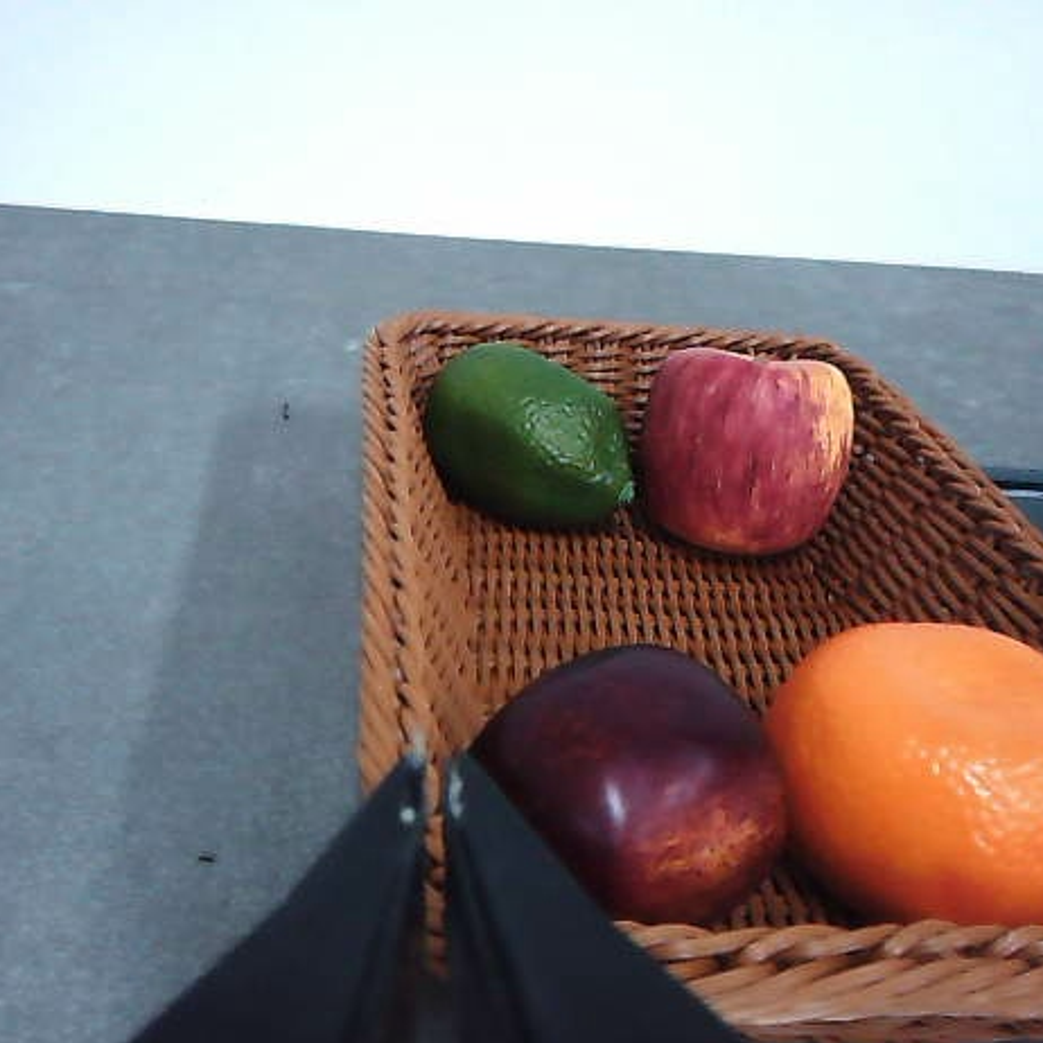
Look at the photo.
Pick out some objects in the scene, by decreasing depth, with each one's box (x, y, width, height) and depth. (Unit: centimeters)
green avocado: [424, 343, 210, 185], 35.1 cm
red apple: [641, 348, 212, 207], 33.4 cm
red apple: [472, 646, 314, 277], 20.0 cm

